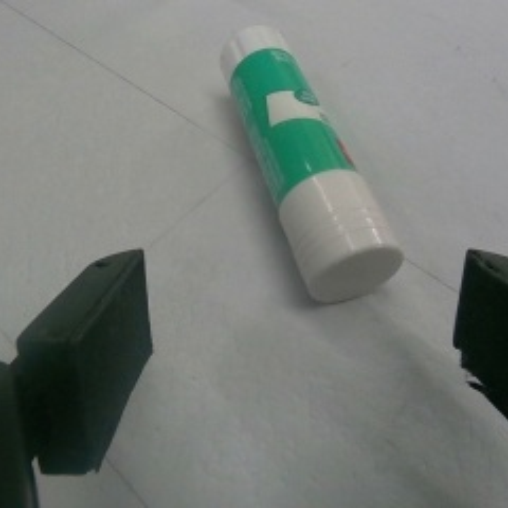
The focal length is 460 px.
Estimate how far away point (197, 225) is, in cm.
14.5
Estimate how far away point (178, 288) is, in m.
0.13
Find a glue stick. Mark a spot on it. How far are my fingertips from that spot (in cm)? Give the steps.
Where the fingertips would meet: pixel (298, 280), depth: about 11.2 cm
Glue stick: pixel (348, 255), depth: about 10.8 cm
Ahead = object depth - fingertip depth = 10.8 - 11.2 = -0.4 cm
Right of the fingertips: about 1.1 cm
Down from the fingertips: about -0.6 cm
Distance = sqrt(ahead^2 + right^2 + down^2) = sqrt((-0.4)^2 + 1.1^2 + (-0.6)^2) = 1.3 cm
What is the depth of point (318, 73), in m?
0.18
